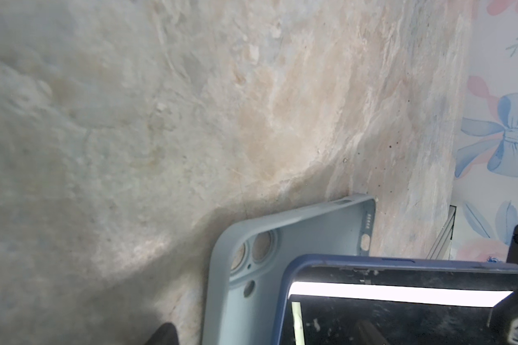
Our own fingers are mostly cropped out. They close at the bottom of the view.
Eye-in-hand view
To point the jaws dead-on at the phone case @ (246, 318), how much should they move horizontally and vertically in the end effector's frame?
0.8 cm left; 2.4 cm down
